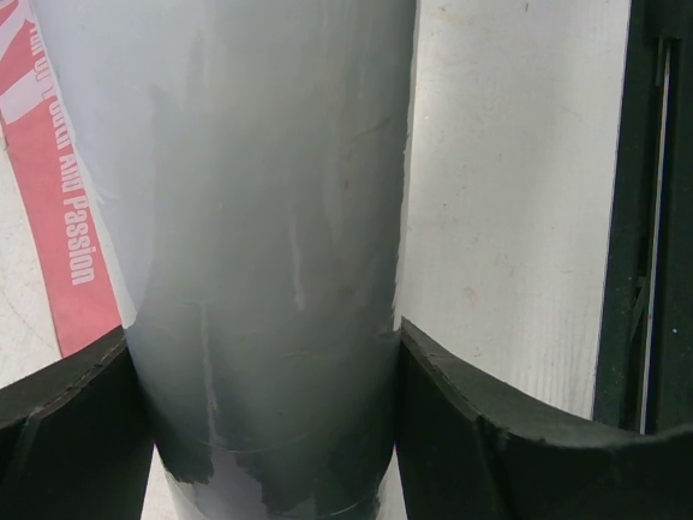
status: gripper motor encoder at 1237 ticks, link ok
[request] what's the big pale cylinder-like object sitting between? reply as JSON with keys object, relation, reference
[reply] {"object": "pale cylinder-like object", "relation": "between", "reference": "two black gripper fingers"}
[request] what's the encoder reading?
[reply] 1237 ticks
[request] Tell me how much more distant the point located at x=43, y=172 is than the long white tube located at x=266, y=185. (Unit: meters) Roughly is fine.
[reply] The point located at x=43, y=172 sits 0.29m further back.
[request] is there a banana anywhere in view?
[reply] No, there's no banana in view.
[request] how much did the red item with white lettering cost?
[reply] Can't tell from a photo.
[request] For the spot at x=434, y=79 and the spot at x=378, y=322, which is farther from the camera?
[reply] The spot at x=434, y=79, by depth.
